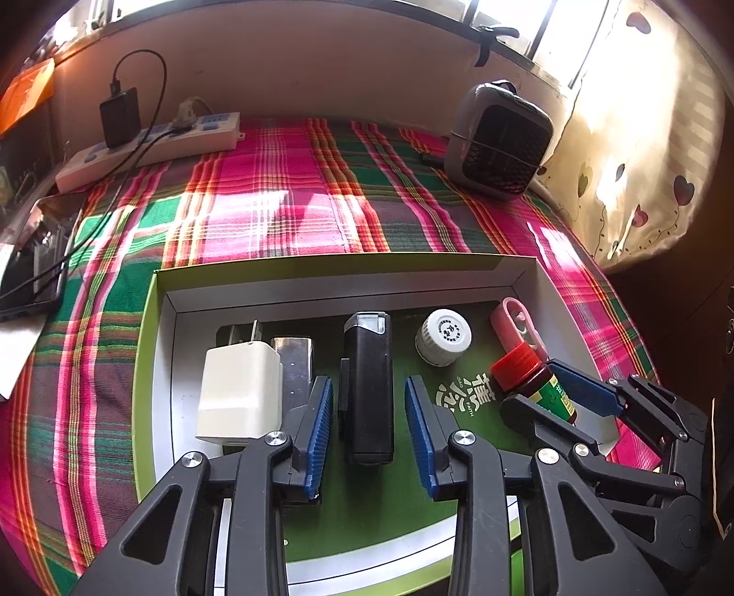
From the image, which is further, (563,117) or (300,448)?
(563,117)

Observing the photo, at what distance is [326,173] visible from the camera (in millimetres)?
248

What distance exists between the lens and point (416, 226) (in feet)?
0.729

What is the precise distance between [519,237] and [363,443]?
0.271 m

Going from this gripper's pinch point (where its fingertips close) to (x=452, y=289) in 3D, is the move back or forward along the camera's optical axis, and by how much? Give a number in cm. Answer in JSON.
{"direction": "forward", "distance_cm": 4.5}

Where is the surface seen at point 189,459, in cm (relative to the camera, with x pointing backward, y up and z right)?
(-6.4, -4.4, -5.3)

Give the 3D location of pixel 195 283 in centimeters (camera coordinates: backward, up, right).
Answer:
(-12.0, 1.4, -8.3)

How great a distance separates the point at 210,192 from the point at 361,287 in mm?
162

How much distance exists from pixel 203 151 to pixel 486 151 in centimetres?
30.7

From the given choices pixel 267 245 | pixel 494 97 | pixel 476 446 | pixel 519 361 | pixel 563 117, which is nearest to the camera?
pixel 476 446

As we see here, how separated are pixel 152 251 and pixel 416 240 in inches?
7.74

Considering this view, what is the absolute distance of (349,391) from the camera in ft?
0.361

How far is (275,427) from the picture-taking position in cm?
10.0

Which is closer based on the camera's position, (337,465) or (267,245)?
(337,465)

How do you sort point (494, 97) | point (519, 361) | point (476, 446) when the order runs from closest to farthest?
point (476, 446), point (519, 361), point (494, 97)

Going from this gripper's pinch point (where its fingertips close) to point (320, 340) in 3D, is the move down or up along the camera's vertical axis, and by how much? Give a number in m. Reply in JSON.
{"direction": "up", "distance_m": 0.020}

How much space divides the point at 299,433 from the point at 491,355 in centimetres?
13.0

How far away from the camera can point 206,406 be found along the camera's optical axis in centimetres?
9.3

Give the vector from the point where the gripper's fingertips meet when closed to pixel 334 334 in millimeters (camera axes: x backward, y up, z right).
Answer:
(-18, 23, -17)

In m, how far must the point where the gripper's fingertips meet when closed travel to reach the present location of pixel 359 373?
0.021

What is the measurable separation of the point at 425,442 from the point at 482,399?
3.26 inches

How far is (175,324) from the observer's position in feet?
0.419

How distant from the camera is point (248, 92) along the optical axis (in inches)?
11.19

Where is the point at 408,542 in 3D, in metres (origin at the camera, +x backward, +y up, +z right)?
(-0.095, -0.104, 0.019)

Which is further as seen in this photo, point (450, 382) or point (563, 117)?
point (563, 117)

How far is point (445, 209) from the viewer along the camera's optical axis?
25.7 centimetres

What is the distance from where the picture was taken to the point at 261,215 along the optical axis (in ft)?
0.627
